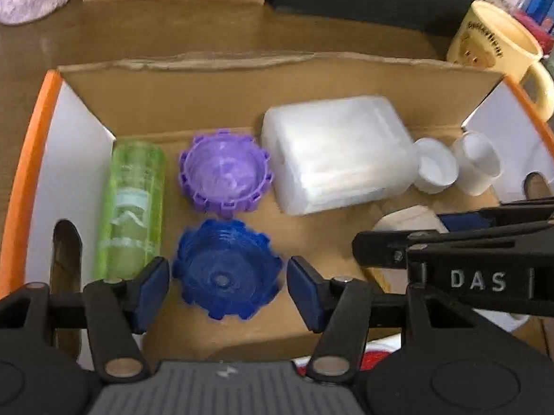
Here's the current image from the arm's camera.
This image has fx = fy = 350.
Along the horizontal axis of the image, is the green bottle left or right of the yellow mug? left
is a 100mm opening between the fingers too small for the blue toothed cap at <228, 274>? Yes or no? no
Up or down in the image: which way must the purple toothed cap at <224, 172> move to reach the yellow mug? up
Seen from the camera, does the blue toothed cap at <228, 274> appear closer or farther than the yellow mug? closer
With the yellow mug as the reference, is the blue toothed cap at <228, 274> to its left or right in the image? left
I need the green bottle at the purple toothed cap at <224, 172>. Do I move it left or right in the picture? right
